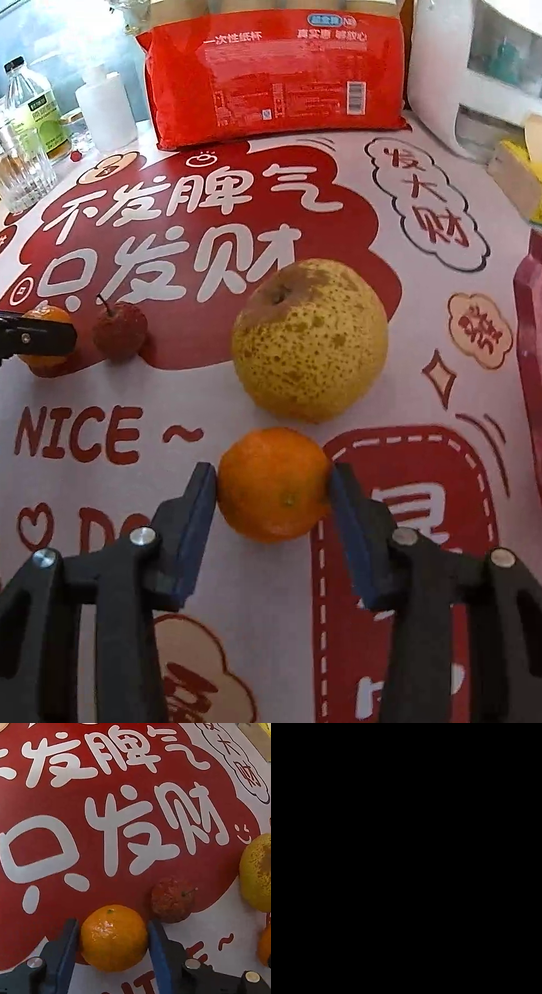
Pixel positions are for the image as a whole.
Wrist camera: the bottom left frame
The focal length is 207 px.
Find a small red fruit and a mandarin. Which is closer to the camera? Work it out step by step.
Small red fruit: at (174, 900), depth ~ 12.7 cm
Mandarin: at (113, 938), depth ~ 10.3 cm
Compare the depths: 10.3 < 12.7
Closer: mandarin
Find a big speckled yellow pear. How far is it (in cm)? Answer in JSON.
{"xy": [270, 872], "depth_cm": 12.9}
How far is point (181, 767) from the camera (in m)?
0.197
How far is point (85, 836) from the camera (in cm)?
15.4
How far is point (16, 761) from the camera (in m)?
0.162
